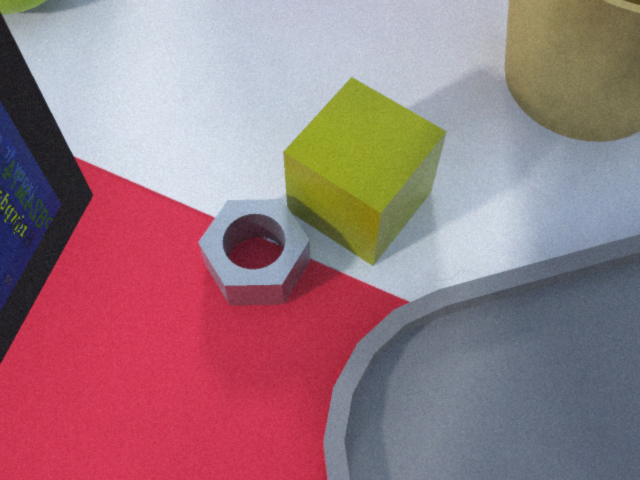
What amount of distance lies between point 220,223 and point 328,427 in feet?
0.251

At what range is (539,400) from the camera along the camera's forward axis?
0.244 metres

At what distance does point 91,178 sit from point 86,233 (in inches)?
0.92

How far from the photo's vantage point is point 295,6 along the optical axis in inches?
12.81

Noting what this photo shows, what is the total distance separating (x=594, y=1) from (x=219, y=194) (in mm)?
142

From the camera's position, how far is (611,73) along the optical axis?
24.8cm

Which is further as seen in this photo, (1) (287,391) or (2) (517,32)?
(2) (517,32)

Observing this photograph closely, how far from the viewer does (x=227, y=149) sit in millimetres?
291

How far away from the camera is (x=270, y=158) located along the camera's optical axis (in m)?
0.290

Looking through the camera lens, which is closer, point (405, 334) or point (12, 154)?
point (12, 154)

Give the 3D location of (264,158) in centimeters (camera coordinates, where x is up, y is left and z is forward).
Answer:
(3.1, 2.1, 29.0)

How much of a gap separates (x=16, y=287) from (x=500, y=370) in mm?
158

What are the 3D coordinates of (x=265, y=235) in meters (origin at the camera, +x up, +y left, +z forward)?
(0.002, 0.019, 0.272)

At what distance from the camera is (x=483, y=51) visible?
314 millimetres

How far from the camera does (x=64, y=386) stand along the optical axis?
9.82 inches

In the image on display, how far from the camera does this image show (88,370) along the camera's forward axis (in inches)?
9.92

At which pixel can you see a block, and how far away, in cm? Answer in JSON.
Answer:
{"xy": [362, 169], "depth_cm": 24.2}

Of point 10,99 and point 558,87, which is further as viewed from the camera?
point 558,87
